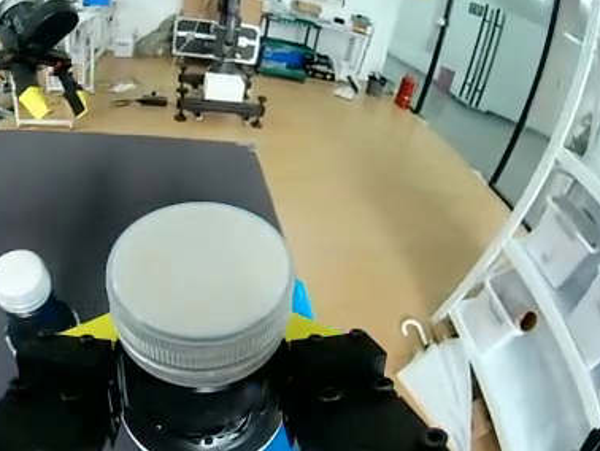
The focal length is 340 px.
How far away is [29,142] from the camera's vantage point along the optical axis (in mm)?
517

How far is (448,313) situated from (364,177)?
127.9 centimetres

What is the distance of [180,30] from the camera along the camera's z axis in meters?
2.955

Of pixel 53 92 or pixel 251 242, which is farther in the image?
pixel 53 92

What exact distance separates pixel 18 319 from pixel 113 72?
11.456 ft

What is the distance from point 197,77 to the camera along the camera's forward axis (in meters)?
2.662

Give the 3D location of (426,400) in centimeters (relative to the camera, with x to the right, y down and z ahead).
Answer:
(56.3, 72.2, 119.3)

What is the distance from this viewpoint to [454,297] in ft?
4.599

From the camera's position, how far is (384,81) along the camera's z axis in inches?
163.26

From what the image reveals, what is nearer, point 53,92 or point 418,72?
point 53,92

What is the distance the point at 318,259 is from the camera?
1687mm

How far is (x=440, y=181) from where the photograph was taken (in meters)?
2.786

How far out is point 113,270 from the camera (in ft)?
0.203

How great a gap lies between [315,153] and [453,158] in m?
1.786

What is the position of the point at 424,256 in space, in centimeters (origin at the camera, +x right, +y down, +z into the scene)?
(76.3, 19.7, 193.9)

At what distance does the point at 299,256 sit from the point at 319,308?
31.2 cm

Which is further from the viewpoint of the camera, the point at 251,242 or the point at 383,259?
the point at 383,259
